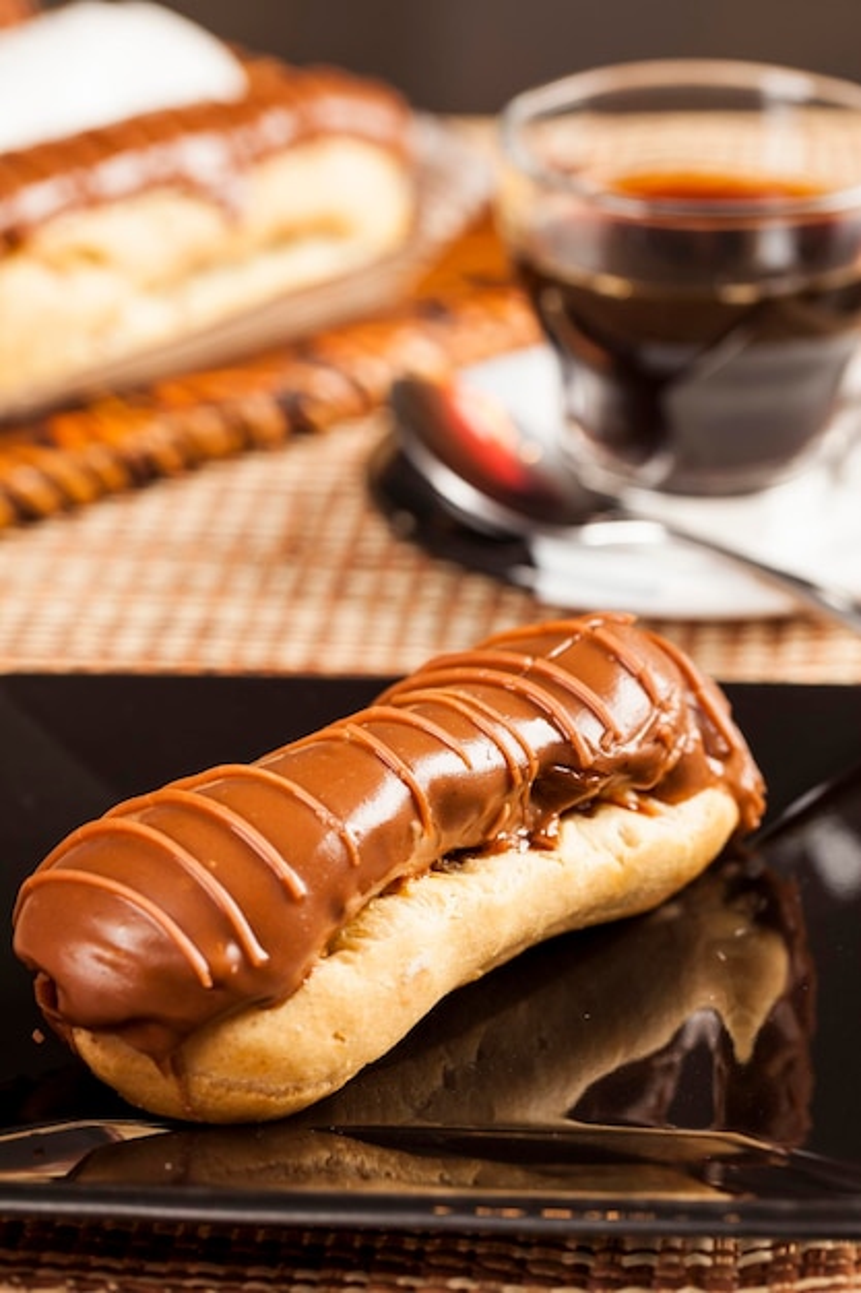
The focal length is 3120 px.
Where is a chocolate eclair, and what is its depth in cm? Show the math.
Location: (380, 868)
Endpoints: (46, 1017), (727, 707)
Apparent span = √((727 − 46)² + (1017 − 707)²) = 748 px
Real span ≈ 11.0 cm
Depth = focal length × real span ÷ apparent span = 3120 × 11.0 ÷ 748 = 45.9 cm
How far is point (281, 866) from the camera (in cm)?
44.3
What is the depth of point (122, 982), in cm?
43.2
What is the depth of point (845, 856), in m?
0.505
